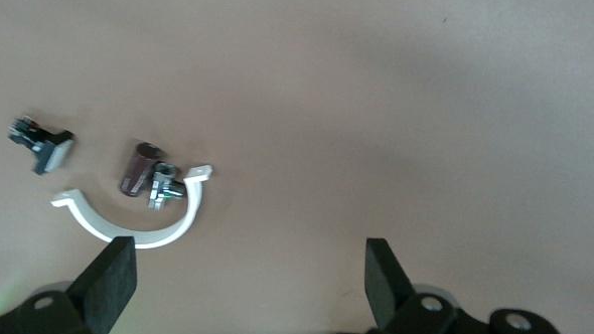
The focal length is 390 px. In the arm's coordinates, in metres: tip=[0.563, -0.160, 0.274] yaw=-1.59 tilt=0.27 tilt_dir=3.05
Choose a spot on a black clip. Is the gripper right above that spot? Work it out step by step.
Black clip: pixel (43, 145)
Spot straight below the gripper: (269, 80)
Gap right in the picture ~ -0.257 m
Gap up in the picture ~ -0.067 m
Picture right, in the arm's axes = (cos(yaw), sin(yaw)) = (cos(-1.59), sin(-1.59)) = (-0.019, -1.000)
Picture up, in the arm's axes = (-sin(yaw), cos(yaw)) = (1.000, -0.019)
Move = gap right * picture right + gap up * picture up = -0.257 * (-0.019, -1.000) + (-0.067) * (1.000, -0.019) = (-0.062, 0.258) m
New position = tip + move = (0.563, -0.160) + (-0.062, 0.258) = (0.501, 0.098) m
Distance to move = sqrt((-0.062)**2 + 0.258**2) = 0.265 m
Lined up (within 0.02 m)? 0.265 >= 0.02, so no
